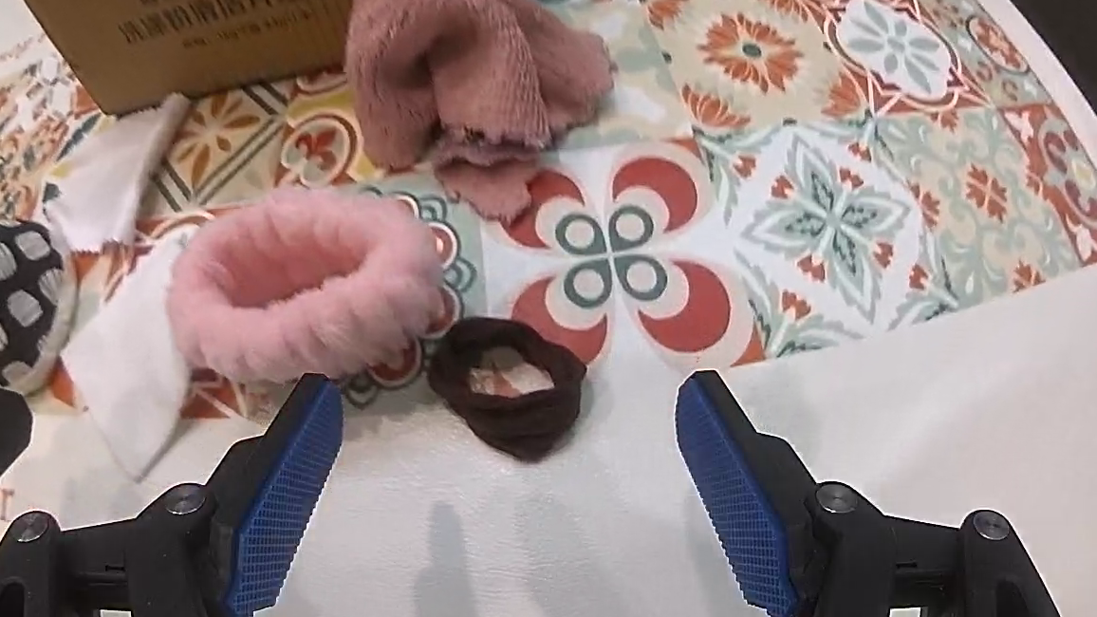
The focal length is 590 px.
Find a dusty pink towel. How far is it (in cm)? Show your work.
Location: (472, 65)
Edge pixels: (349, 18), (554, 142)
Size in the image = sqrt((554 - 349)**2 + (142 - 18)**2) = 240 px
Actual size ~ 8.9 cm
Depth = focal length * actual size / size in the image = 590 * 8.9 / 240 = 21.9 cm
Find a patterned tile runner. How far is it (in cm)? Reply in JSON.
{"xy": [832, 103], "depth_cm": 23.6}
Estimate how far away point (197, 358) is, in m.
0.16
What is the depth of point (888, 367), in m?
0.17
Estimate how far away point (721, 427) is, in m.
0.09
